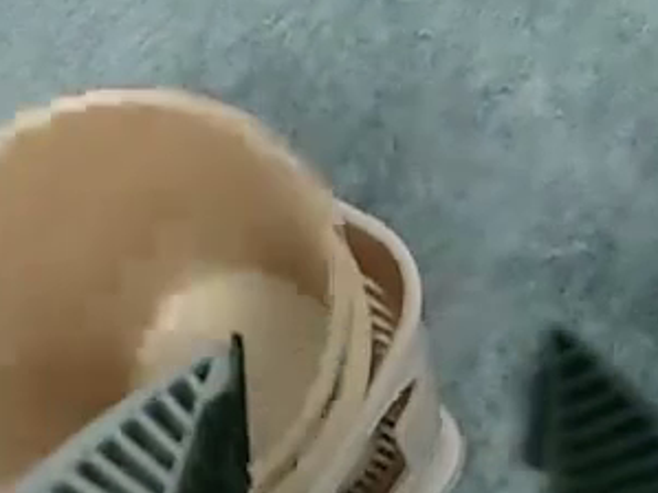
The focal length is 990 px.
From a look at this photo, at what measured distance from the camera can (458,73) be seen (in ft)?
1.24

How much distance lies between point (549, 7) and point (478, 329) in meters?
0.13

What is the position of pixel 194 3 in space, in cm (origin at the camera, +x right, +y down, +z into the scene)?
(-5.7, -10.4, 42.2)

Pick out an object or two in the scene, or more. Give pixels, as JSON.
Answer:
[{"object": "basket", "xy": [386, 469]}]

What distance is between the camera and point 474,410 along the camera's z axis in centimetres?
33.0

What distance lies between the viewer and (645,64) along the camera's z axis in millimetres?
358

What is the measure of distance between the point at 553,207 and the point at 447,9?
95 millimetres

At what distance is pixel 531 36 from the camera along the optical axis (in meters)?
0.38

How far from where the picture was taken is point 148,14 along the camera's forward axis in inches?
16.82

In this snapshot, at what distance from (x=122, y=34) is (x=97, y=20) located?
0.050 ft

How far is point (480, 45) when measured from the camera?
0.38 m

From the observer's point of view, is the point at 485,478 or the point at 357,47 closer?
the point at 485,478

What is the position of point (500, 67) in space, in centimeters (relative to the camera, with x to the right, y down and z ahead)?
(6.5, -6.8, 37.4)

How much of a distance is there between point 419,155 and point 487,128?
0.03 meters

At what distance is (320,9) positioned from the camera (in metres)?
0.40

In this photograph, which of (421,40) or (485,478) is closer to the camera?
(485,478)

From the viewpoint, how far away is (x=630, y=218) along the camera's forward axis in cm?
33.9
